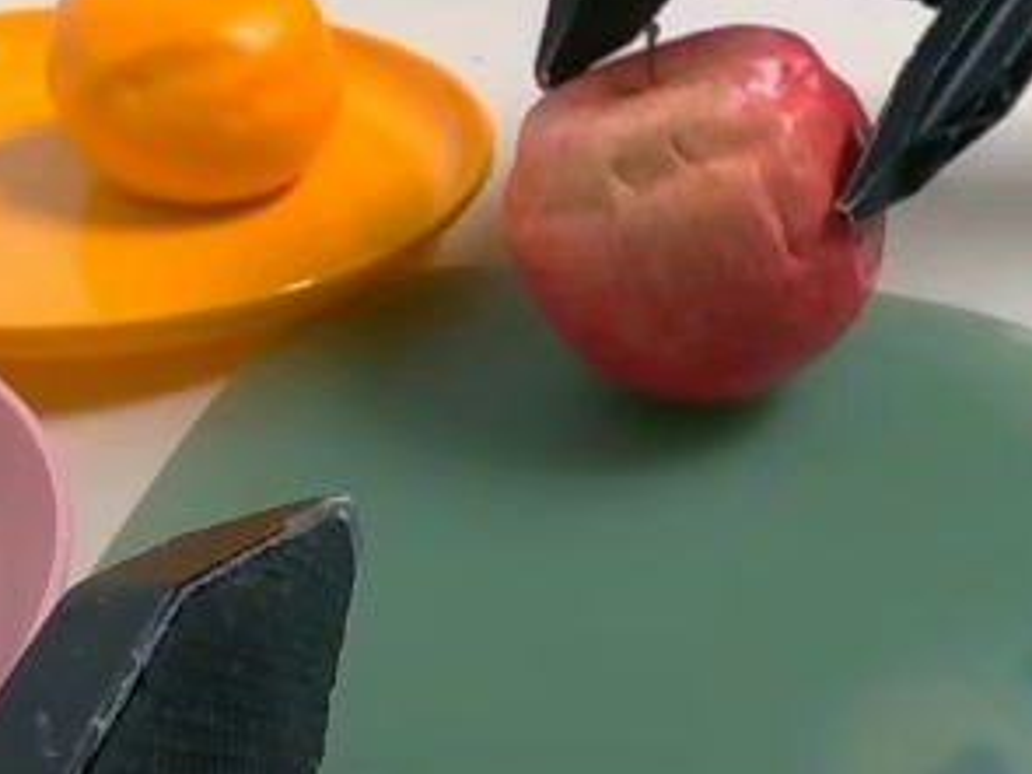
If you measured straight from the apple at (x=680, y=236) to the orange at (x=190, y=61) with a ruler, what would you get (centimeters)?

That's roughly 15.1 cm.

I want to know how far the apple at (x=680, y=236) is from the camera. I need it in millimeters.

Depth: 259 mm.

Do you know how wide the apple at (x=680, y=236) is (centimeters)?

Roughly 6.8 cm.

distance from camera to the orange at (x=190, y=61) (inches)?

Depth: 13.1 in.

